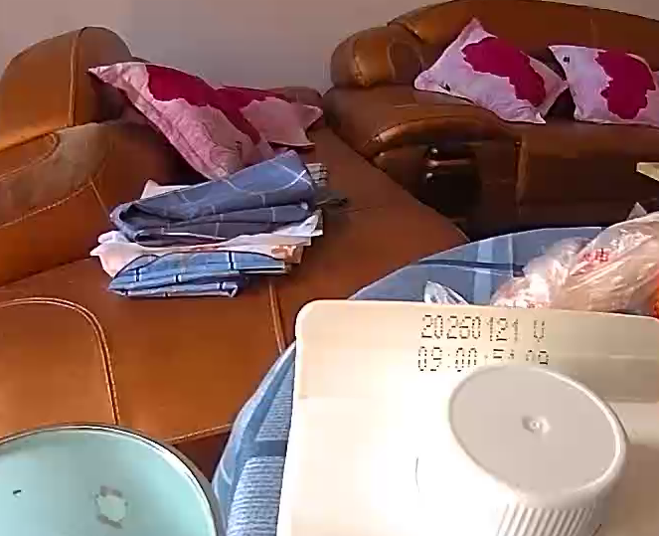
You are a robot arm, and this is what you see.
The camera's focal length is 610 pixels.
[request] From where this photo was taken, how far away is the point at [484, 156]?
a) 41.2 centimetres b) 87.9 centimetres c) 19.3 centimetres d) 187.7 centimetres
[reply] d
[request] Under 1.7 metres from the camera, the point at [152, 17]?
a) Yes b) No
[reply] b
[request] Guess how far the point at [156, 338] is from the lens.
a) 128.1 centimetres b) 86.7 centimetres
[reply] b
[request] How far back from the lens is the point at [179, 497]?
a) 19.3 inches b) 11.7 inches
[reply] b
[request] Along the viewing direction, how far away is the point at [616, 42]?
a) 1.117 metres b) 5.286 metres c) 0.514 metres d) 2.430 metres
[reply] d
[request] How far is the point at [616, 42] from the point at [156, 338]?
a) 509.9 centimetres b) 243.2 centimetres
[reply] b
